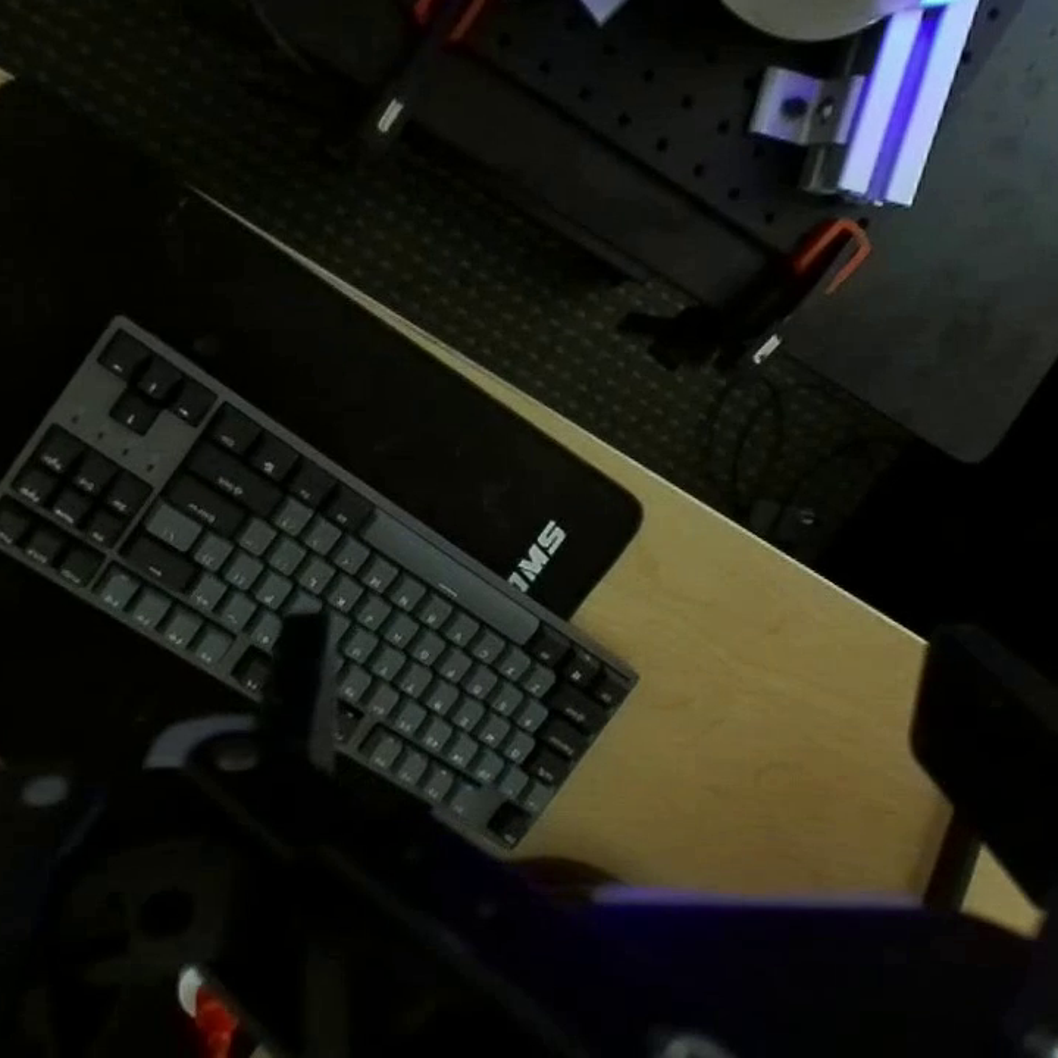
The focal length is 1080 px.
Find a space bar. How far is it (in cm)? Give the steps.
Position in the image: (478, 597)
Edges: (370, 523), (532, 632)
Span in pixels = √((532 - 370)² + (632 - 523)²) = 195 px
Actual span ≈ 11.0 cm
Depth = focal length · actual span / span in pixels = 1080 · 11.0 / 195 = 60.9 cm
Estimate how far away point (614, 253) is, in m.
0.62
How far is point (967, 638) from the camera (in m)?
0.15
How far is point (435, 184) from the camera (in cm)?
132.7
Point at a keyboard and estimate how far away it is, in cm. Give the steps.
Position in the image: (178, 512)
Edges: (44, 421), (571, 772)
Span in pixels = √((571 - 44)² + (772 - 421)²) = 633 px
Actual span ≈ 35.2 cm
Depth = focal length · actual span / span in pixels = 1080 · 35.2 / 633 = 60.1 cm
